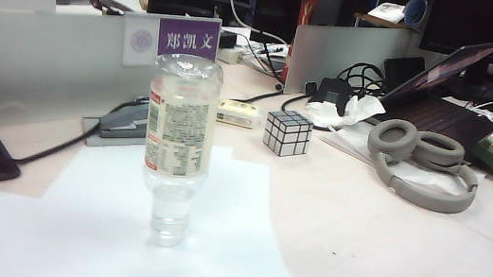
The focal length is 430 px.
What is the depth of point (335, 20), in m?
1.134
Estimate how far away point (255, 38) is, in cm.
115.0
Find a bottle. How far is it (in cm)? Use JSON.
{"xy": [177, 144], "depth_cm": 39.7}
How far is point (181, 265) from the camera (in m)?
0.440
